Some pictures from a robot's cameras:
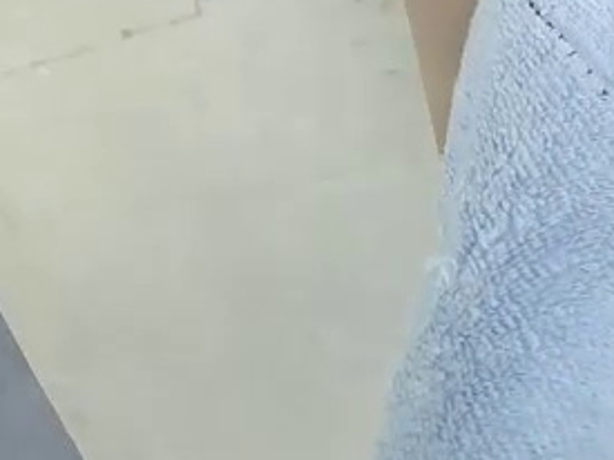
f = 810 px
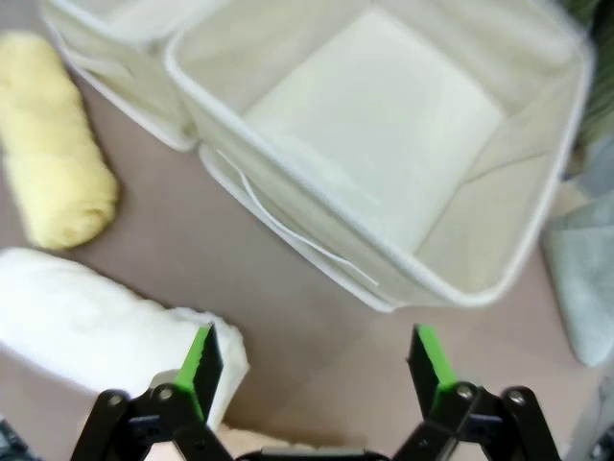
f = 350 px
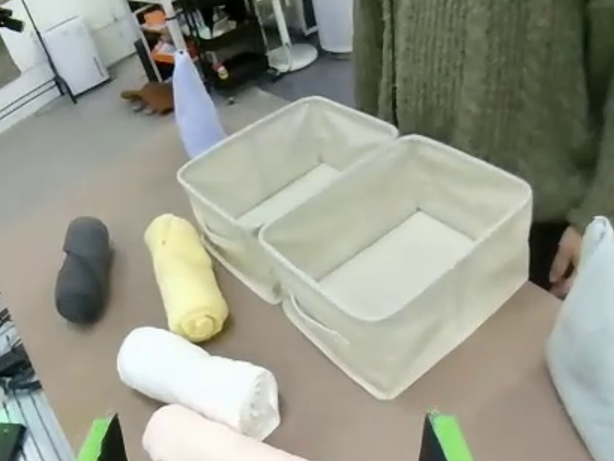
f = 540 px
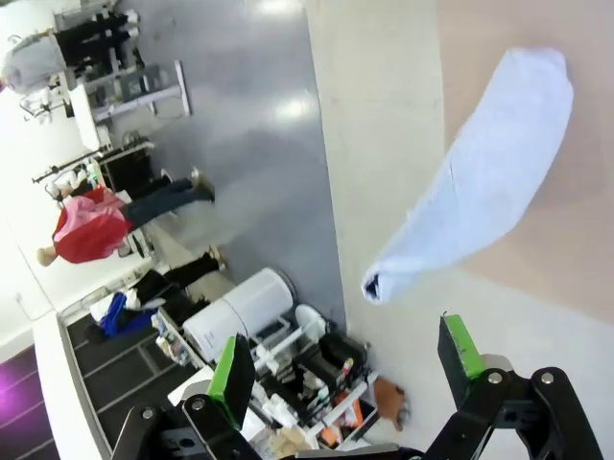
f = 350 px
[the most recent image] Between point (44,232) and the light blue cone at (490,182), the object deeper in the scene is point (44,232).
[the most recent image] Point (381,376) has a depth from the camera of 8 feet.
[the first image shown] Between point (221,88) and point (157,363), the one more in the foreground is point (221,88).
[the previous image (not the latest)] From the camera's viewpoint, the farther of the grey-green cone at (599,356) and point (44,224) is point (44,224).
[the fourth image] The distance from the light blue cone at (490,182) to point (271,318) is 9 feet.
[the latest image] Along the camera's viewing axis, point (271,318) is 9 feet out.
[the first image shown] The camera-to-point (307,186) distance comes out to 4 feet.
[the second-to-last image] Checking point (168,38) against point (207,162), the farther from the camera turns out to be point (168,38).
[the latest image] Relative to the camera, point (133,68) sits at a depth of 10 feet.
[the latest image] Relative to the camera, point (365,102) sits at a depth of 5 feet.
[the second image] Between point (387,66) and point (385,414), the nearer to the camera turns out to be point (385,414).
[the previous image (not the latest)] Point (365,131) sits 3 feet from the camera.
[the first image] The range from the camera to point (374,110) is 4 feet.
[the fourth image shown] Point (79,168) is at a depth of 13 feet.
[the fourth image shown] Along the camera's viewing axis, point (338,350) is 8 feet out.
